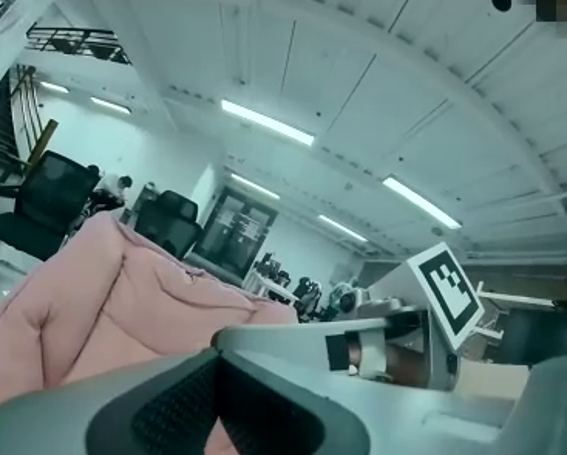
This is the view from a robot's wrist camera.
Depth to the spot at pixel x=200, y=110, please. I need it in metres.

3.45 meters

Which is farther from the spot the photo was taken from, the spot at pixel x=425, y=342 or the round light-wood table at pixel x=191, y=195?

I can't answer that: there isn't a round light-wood table in the photo.

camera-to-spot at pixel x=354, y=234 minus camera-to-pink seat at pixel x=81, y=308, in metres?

5.04 meters

